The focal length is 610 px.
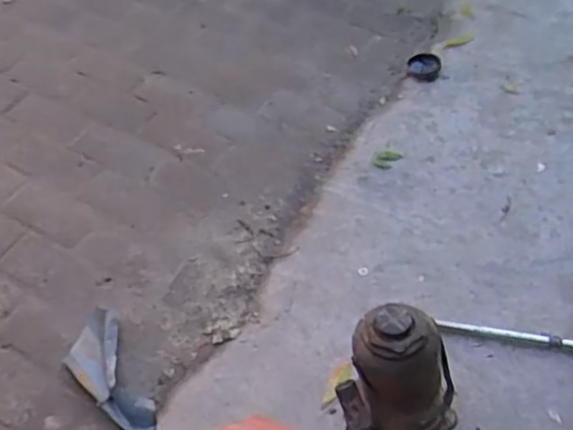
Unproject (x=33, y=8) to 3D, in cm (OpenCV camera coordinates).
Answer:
(-66.5, -54.3, 161.9)

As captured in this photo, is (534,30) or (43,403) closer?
(43,403)

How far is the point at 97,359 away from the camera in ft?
3.296

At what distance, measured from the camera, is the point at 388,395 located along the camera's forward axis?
0.750 meters

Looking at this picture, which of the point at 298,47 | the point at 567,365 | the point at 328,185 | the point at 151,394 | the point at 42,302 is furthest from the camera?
the point at 298,47

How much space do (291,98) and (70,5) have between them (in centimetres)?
68.6

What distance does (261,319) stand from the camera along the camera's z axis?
1053mm

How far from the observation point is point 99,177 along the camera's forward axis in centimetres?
126.2

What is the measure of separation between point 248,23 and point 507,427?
1.144 metres

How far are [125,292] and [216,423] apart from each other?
30.2 centimetres

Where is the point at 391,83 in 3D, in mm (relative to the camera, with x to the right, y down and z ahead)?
(247, -309, 1446)

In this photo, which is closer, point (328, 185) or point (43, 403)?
point (43, 403)

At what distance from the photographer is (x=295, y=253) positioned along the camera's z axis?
1.135 metres

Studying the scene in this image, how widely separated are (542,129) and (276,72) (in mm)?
608

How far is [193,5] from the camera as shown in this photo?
5.396 feet

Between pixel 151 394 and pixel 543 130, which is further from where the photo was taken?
pixel 543 130

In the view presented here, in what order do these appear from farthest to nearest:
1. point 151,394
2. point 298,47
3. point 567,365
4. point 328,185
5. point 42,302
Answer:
point 298,47, point 328,185, point 42,302, point 151,394, point 567,365

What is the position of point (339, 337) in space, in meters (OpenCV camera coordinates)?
(0.086, 0.200, 1.004)

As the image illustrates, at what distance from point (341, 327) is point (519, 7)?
3.524 feet

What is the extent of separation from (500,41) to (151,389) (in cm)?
116.8

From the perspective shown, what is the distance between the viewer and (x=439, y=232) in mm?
1119

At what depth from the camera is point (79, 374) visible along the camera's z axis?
3.219ft

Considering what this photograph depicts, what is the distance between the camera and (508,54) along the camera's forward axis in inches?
58.75
